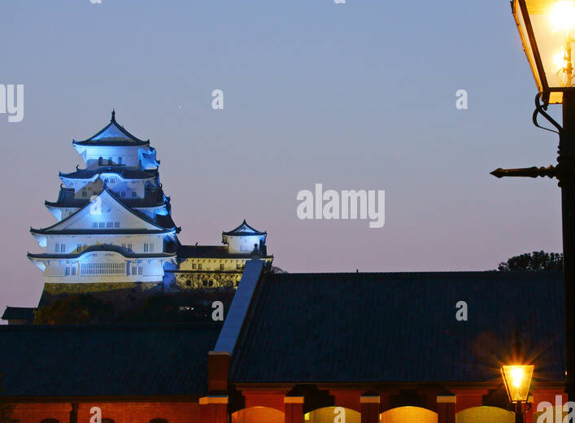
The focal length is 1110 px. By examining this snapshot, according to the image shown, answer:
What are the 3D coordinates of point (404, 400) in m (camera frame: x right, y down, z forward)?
(4.61, 7.45, 43.54)

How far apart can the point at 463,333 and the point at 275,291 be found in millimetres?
9051

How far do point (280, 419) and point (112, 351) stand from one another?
8.56 metres

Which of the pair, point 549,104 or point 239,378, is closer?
point 549,104

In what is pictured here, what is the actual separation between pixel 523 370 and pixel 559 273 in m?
33.4

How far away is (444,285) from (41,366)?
58.9 feet

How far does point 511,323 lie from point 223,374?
40.4ft

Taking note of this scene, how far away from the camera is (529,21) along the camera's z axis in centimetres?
695

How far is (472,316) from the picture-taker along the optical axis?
155 ft

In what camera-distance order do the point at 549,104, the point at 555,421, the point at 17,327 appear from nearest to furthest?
1. the point at 549,104
2. the point at 555,421
3. the point at 17,327

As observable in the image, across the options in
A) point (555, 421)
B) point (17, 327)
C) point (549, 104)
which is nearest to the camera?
point (549, 104)

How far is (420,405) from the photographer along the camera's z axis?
43501 mm

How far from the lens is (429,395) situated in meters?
43.7

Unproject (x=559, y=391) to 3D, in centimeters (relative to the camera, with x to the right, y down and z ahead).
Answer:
(1060, 701, 4273)

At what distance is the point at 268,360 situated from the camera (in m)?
45.5

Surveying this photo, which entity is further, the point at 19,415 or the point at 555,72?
the point at 19,415

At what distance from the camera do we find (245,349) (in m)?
46.2

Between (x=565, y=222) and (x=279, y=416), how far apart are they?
130ft

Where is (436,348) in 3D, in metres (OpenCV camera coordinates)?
(6.13, 5.64, 45.49)

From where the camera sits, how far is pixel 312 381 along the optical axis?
4451 cm

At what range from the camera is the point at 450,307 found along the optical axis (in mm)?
47928

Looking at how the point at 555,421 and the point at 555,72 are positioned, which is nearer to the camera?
the point at 555,72

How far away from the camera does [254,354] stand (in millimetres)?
45964
